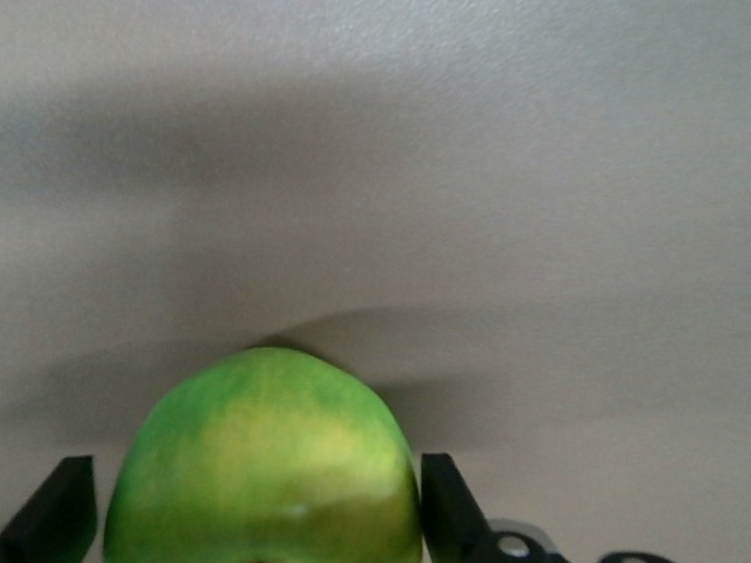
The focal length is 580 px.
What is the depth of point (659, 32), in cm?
14.7
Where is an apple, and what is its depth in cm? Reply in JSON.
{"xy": [267, 496], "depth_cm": 12.1}
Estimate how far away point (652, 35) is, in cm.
14.7
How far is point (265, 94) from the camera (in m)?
0.16
